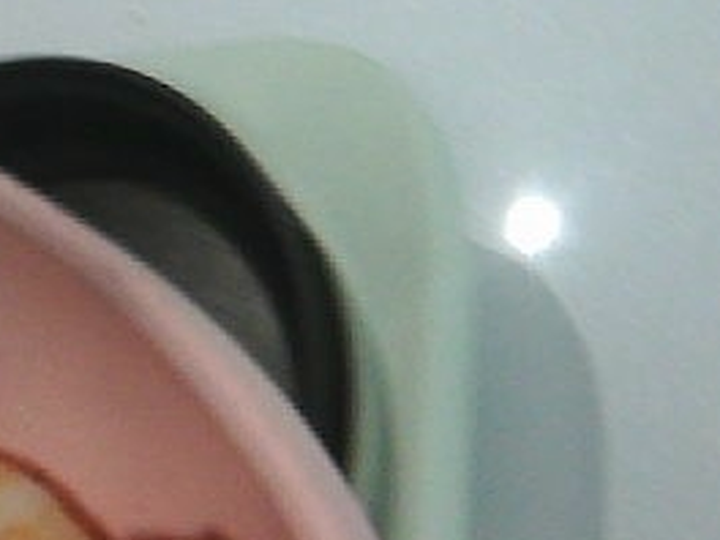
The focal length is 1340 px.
Question: Quick one: pixel (595, 315) or pixel (227, 527), which is farther out from the camera?
Answer: Pixel (595, 315).

Question: Between pixel (227, 527) and pixel (595, 315), what's the distance (inches)? No need to be exact.
Answer: About 7 inches.

Question: depth from camera for pixel (647, 478)
Answer in inches. No need to be exact.
Answer: About 12 inches.

Question: Camera distance of pixel (489, 495) (inches)? No need to be exact.
Answer: About 12 inches.

